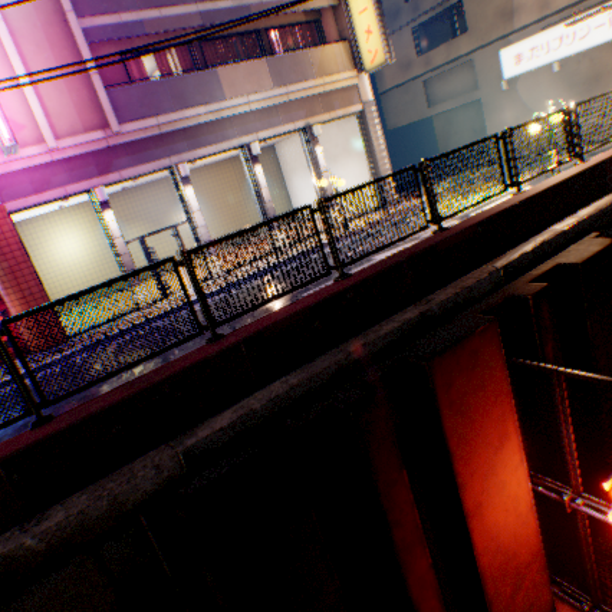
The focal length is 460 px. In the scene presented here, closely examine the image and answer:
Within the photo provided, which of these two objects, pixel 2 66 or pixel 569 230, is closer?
pixel 569 230

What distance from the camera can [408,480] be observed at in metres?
6.93

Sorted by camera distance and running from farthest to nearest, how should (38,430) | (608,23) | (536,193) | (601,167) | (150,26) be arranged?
(608,23) > (150,26) > (601,167) > (536,193) > (38,430)

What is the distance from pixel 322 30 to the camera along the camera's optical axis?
19.6 metres

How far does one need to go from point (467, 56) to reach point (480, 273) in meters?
22.9

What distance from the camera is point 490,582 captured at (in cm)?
763

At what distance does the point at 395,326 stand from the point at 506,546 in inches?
167

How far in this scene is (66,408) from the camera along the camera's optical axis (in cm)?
914

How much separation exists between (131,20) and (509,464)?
16025 mm

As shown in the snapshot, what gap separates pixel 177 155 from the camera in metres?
15.6

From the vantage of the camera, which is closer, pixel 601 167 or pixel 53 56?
pixel 601 167

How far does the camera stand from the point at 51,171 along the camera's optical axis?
537 inches

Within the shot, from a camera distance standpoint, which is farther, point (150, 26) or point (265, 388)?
point (150, 26)

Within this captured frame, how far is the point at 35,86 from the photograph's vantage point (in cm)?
1320

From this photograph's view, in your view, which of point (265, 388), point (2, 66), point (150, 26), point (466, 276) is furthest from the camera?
point (150, 26)

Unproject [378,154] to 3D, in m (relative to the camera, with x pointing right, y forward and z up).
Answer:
(3.12, 20.14, 6.59)

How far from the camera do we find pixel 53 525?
4.65 m

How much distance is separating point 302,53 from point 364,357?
15111 millimetres

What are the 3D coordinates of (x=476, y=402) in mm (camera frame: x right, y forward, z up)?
(2537, 7027, -1452)

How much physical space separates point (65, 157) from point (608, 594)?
16992mm

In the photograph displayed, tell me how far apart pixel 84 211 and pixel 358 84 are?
44.3 ft

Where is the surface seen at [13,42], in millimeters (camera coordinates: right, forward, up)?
(-8433, 12824, 7594)

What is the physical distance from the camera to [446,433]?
6732mm
